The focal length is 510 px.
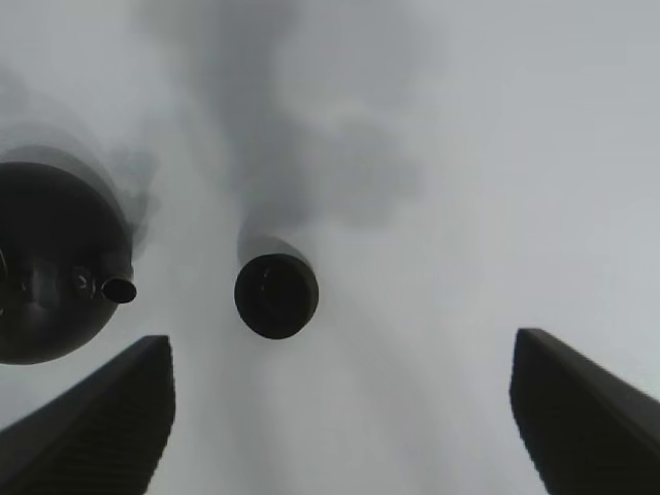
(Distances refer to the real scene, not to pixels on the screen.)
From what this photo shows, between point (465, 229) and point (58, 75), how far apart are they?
0.899ft

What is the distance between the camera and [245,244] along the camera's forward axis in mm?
312

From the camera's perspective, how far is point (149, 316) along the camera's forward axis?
0.334 meters

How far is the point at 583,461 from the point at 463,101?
0.697 ft

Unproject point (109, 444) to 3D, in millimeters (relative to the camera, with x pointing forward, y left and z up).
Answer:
(90, 38, -37)

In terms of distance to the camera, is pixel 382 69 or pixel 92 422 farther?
pixel 382 69

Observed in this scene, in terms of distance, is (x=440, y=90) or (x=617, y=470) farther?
(x=440, y=90)

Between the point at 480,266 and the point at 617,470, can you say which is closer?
the point at 617,470

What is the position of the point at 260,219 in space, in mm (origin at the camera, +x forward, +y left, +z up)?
(308, 42, 6)

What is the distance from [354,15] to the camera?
283 millimetres

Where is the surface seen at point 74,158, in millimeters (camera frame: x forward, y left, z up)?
(338, 166, 46)

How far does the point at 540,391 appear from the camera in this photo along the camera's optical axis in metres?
0.105

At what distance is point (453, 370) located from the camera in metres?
0.285

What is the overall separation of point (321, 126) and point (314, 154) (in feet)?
0.053

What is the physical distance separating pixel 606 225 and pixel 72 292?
0.877 feet

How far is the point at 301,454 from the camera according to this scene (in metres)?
0.314

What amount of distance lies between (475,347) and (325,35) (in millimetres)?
190

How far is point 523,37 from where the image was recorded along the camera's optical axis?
0.262 metres

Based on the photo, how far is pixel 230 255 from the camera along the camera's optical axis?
315 mm

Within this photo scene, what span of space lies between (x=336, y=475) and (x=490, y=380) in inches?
4.30

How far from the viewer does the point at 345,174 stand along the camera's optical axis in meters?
0.292
